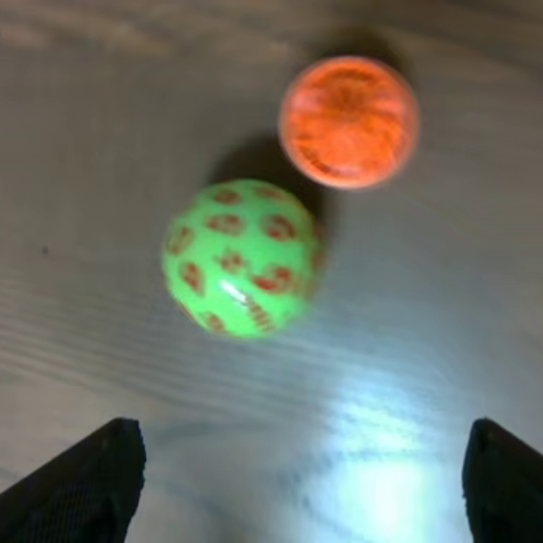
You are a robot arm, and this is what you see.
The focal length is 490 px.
The remaining forward travel before the fingers are even with the orange ball @ (349,107) is 133 millimeters.
The three-part move needed to put the fingertips on the green ball @ (242,246) is 18 millimeters left, 4 millimeters up and 90 millimeters forward.
The arm's lateral step to align the jaws with the orange ball @ (349,107) is 22 millimeters right.
